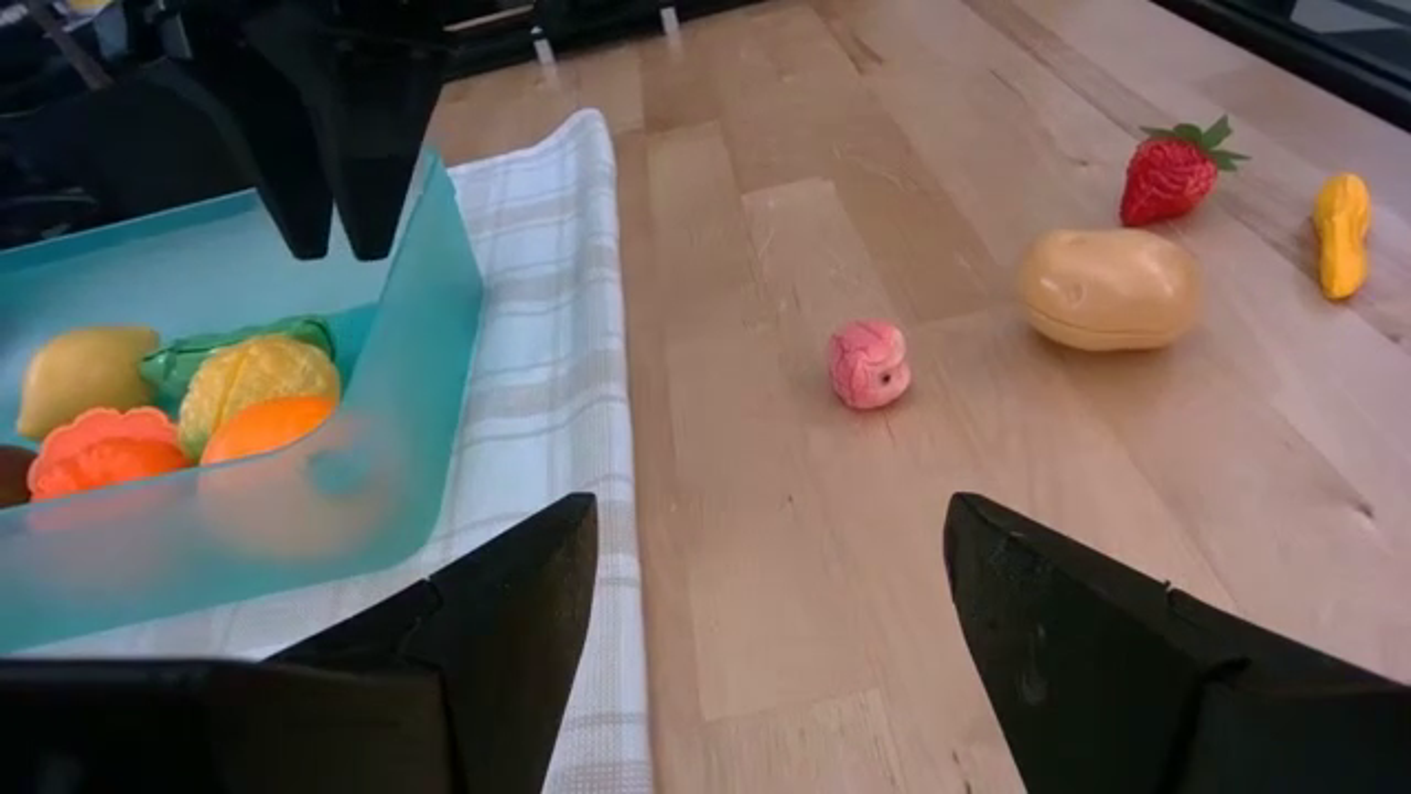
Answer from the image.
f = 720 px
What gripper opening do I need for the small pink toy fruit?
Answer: 0.026 meters.
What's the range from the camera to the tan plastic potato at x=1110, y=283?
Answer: 0.224 meters.
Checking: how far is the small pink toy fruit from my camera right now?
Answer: 0.239 meters.
